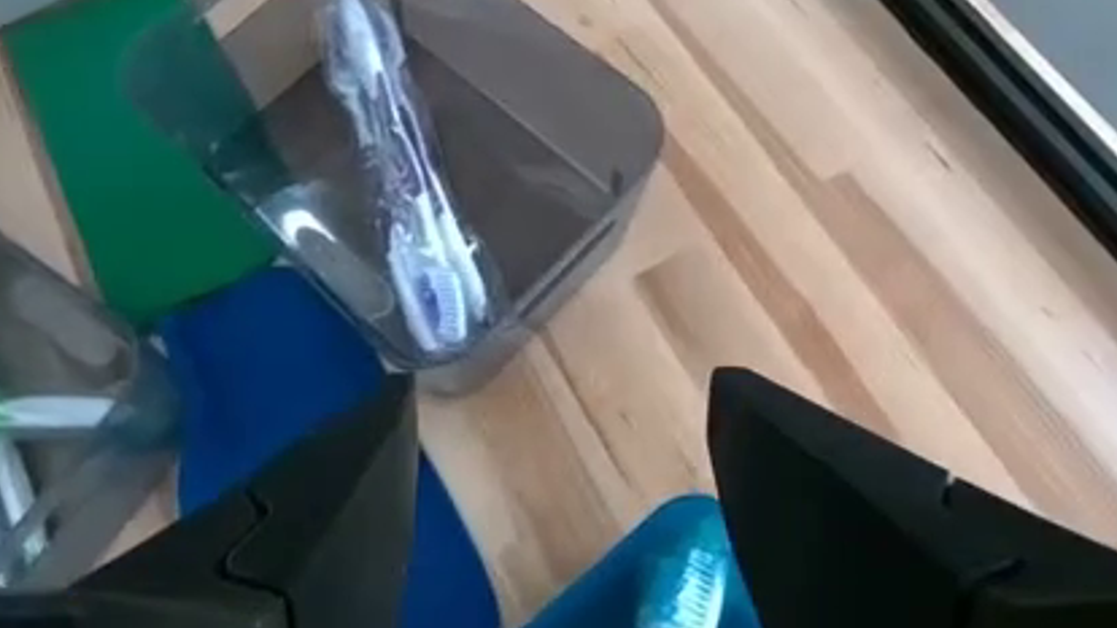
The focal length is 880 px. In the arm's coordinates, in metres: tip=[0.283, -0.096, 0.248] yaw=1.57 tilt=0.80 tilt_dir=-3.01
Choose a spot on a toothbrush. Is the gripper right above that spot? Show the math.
Toothbrush: at (683, 591)
Going straight down, the gripper lands at: (605, 559)
Gap right in the image ≈ 0.025 m
Gap up in the image ≈ -0.011 m
Image right, in the arm's axes = (cos(yaw), sin(yaw)) = (cos(1.57), sin(1.57)) = (0.001, 1.000)
Image up, in the arm's axes = (-sin(yaw), cos(yaw)) = (-1.000, 0.001)
Move = gap right × image right + gap up × image up = 0.025 × (0.001, 1.000) + (-0.011) × (-1.000, 0.001) = (0.011, 0.025) m
Goal = tip + move = (0.283, -0.096) + (0.011, 0.025) = (0.294, -0.071) m
Length of the move = √(0.011² + 0.025²) = 0.027 m
Lined up (within 0.02 m)? 0.027 ≥ 0.02, so no
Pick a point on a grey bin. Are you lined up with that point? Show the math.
Grey bin: at (546, 119)
Going straight down, the gripper lands at: (605, 559)
Gap right in the image ≈ -0.018 m
Gap up in the image ≈ 0.198 m
Image right, in the arm's axes = (cos(yaw), sin(yaw)) = (cos(1.57), sin(1.57)) = (0.001, 1.000)
Image up, in the arm's axes = (-sin(yaw), cos(yaw)) = (-1.000, 0.001)
Move = gap right × image right + gap up × image up = -0.018 × (0.001, 1.000) + 0.198 × (-1.000, 0.001) = (-0.198, -0.018) m
Goal = tip + move = (0.283, -0.096) + (-0.198, -0.018) = (0.085, -0.114) m
Length of the move = √((-0.198)² + (-0.018)²) = 0.199 m
Lined up (within 0.02 m)? 0.199 ≥ 0.02, so no
